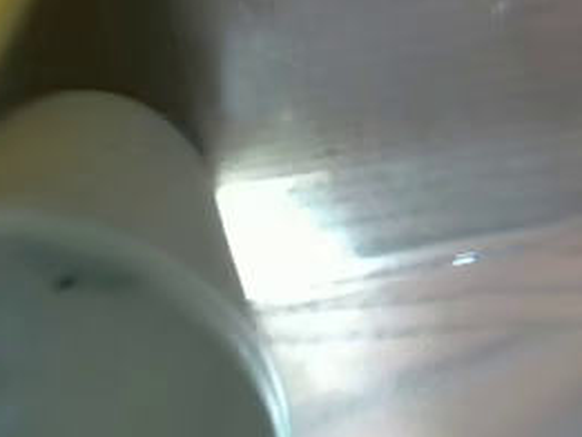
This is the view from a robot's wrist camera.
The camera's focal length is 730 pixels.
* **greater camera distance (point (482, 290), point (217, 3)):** point (482, 290)
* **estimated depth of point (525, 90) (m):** 0.17
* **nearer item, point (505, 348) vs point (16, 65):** point (16, 65)
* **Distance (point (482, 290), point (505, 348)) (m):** 0.02
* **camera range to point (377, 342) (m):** 0.20
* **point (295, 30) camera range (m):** 0.16
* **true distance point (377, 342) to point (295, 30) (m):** 0.09
